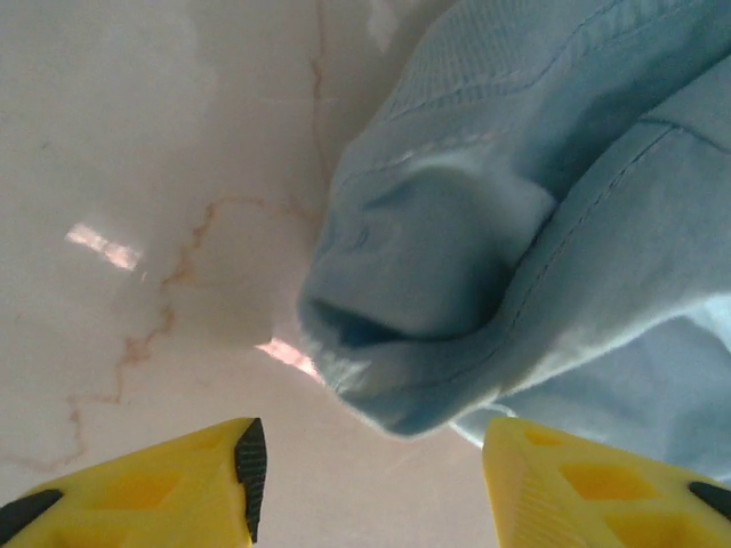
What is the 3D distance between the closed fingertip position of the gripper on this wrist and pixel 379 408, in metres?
0.007

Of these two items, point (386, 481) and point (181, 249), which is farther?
point (386, 481)

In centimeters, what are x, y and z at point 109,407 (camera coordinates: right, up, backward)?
(-6.1, -3.2, -10.6)

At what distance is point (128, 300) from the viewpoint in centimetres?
9.5

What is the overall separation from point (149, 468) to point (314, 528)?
8.4cm

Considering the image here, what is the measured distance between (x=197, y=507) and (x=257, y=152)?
6.1 centimetres

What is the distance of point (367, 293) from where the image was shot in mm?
95

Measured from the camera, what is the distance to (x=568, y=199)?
3.69 inches

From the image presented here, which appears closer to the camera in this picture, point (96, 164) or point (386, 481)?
point (96, 164)

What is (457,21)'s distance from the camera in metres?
0.080

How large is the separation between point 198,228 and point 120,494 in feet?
0.159

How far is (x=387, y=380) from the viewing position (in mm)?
94

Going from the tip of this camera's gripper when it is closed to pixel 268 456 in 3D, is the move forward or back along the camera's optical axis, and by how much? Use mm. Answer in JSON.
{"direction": "forward", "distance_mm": 28}

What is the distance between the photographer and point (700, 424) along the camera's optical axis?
0.449 ft

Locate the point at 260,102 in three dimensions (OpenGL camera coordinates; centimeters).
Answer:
(-1.9, 3.1, -8.2)

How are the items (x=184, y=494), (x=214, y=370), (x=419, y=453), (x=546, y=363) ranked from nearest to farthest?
(x=184, y=494), (x=546, y=363), (x=214, y=370), (x=419, y=453)

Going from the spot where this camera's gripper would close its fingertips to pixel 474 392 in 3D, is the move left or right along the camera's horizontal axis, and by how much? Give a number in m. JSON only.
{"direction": "right", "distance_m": 0.021}

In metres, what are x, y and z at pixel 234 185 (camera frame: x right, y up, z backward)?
(-0.026, 0.017, -0.088)

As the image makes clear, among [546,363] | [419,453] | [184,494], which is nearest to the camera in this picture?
[184,494]

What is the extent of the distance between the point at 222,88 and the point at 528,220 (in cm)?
6.6

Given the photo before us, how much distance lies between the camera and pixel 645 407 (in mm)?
129

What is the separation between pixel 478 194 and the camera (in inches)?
3.64

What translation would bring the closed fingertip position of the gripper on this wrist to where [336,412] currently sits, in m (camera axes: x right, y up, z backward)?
(-0.009, -0.002, -0.025)

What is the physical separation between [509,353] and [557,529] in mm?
35

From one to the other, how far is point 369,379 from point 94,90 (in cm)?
7.4

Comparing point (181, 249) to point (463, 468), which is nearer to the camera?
point (181, 249)

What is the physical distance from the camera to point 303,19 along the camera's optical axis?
7.7 cm
